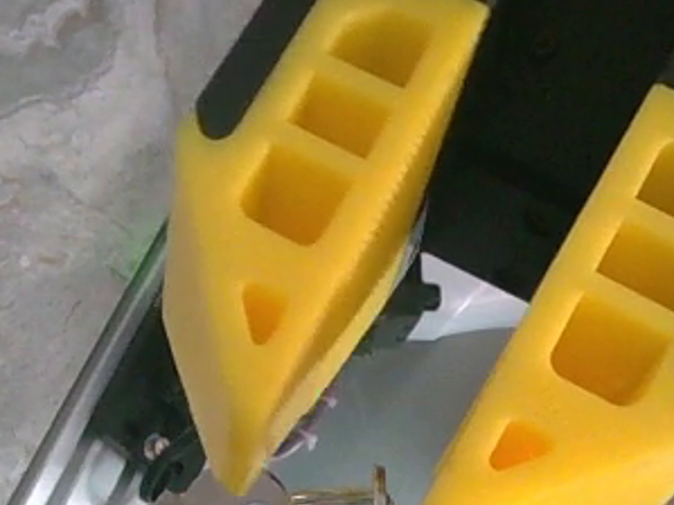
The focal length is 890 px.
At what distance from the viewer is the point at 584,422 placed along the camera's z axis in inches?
3.54

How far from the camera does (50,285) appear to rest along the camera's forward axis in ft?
1.43

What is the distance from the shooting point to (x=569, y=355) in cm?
10.1

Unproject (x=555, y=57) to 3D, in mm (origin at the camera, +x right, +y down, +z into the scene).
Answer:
(33, -30, 134)

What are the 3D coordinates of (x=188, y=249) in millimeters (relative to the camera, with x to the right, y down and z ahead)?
(-17, 0, 101)

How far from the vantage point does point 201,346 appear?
9.9cm

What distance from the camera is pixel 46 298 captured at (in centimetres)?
43.2

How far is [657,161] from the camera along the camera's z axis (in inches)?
4.21

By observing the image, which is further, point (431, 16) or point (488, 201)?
point (488, 201)

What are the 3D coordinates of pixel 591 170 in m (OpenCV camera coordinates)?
(0.041, -0.013, 0.143)

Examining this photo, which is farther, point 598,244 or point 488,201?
point 488,201

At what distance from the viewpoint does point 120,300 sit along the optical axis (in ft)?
1.54

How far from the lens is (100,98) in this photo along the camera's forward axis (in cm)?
48.9

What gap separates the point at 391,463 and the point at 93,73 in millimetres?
329

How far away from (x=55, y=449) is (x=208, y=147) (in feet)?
1.15

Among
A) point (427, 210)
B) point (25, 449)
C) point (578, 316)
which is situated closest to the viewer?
point (578, 316)

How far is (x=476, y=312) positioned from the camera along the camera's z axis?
0.42 metres

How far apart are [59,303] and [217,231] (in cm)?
36.2

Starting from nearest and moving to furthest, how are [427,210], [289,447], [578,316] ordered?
[578,316] < [427,210] < [289,447]

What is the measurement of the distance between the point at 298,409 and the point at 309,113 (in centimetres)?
3.6

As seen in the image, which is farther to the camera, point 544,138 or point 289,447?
point 289,447

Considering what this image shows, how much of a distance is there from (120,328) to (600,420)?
15.70 inches
